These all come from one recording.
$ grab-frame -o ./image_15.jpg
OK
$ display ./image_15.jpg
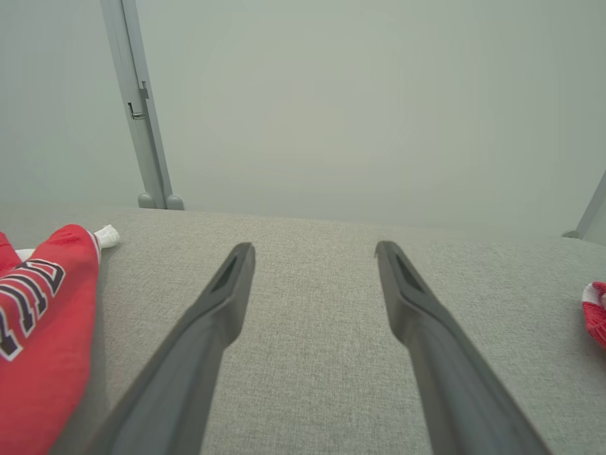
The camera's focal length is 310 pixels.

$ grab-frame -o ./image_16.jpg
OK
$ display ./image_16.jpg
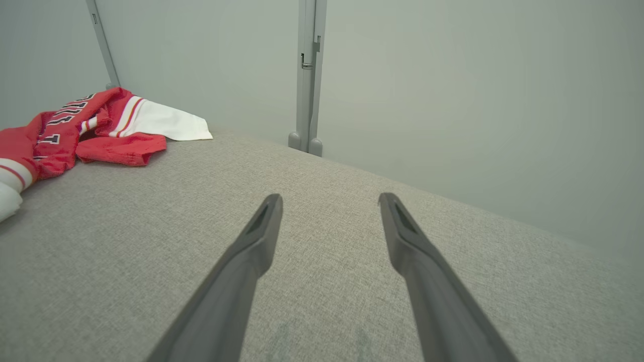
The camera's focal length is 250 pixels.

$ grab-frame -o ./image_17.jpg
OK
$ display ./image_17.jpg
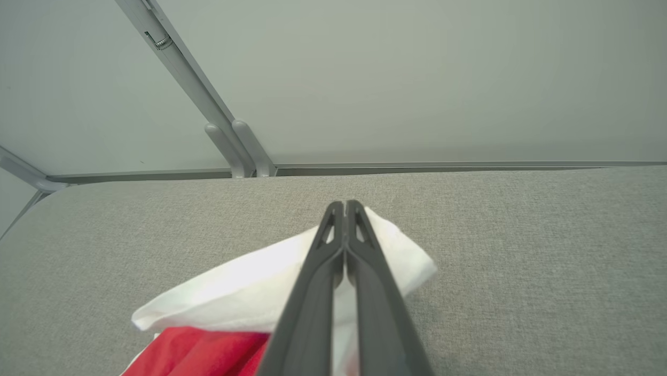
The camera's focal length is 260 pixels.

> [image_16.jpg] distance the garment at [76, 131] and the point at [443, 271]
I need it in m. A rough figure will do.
0.39m
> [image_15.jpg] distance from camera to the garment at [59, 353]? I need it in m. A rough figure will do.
0.17m
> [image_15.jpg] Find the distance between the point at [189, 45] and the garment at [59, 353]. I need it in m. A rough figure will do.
0.58m
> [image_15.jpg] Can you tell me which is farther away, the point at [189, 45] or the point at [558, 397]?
the point at [189, 45]
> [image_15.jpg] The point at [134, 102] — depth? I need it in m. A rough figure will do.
0.64m
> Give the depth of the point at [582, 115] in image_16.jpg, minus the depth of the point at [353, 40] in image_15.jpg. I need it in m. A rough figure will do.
-0.14m
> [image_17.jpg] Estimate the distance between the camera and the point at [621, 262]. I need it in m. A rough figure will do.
0.18m
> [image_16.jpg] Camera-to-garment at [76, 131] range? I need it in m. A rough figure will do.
0.28m
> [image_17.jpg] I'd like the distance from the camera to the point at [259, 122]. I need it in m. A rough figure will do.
0.56m
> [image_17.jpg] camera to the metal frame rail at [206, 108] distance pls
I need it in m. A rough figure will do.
0.54m
